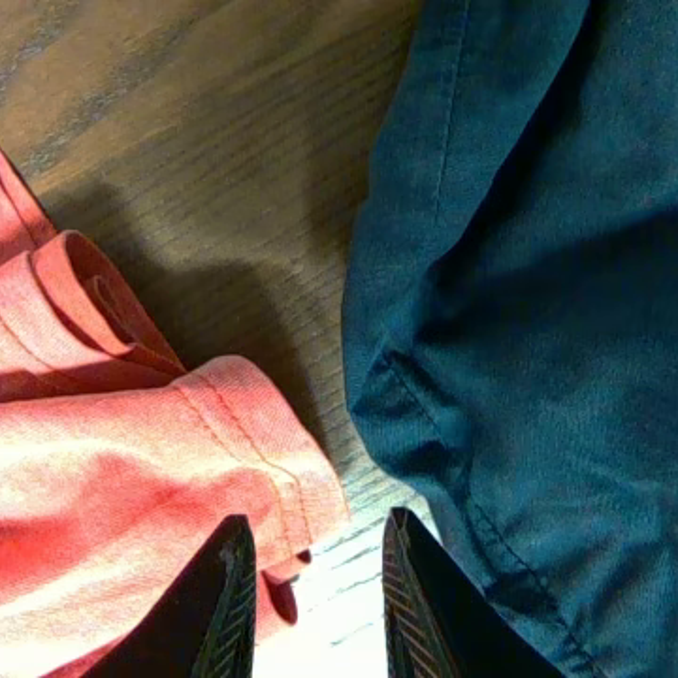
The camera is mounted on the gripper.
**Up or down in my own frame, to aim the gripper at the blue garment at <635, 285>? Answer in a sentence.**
In the end effector's frame, the vertical direction toward the blue garment at <635, 285> is up.

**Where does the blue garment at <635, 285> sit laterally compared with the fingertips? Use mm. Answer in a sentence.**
The side-to-side move that centers the gripper on the blue garment at <635, 285> is 64 mm to the right.

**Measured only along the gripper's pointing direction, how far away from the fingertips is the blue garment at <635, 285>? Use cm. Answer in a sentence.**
Depth-wise, along the approach, the blue garment at <635, 285> lies in front of the fingers by 4.3 cm.

